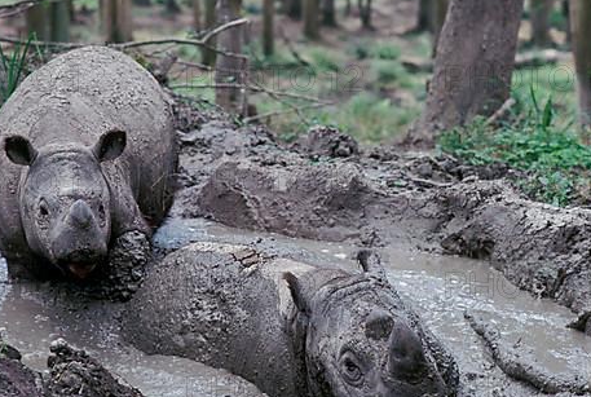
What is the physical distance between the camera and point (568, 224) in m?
7.57

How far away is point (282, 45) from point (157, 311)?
86.4 feet

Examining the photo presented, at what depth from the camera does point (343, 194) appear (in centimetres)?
899

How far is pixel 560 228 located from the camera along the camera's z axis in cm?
758

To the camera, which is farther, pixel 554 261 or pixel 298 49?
pixel 298 49

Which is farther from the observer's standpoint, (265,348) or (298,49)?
(298,49)

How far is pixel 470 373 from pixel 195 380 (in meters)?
1.47

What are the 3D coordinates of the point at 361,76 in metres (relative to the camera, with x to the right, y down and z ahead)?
(1.60, -2.94, 26.93)

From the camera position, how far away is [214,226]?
29.9 ft

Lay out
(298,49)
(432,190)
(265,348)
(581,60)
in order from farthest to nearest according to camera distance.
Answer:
(298,49) → (581,60) → (432,190) → (265,348)

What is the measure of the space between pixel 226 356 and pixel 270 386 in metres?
0.45

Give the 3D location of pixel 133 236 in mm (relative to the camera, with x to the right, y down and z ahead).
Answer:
(-1036, 241, 7135)

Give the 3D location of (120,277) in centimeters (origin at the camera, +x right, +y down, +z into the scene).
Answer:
(-109, 49, 697)

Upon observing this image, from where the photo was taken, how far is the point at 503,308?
7066mm

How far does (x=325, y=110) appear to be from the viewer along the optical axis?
19.7 metres

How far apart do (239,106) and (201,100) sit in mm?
1964

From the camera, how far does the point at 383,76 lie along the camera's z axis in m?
26.9

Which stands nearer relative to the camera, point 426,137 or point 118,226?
point 118,226

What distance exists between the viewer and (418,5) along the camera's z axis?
140ft

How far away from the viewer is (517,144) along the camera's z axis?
1053 cm

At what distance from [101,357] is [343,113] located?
13.1 metres

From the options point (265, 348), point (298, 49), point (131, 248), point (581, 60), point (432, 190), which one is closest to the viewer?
point (265, 348)

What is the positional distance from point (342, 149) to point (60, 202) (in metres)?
4.53
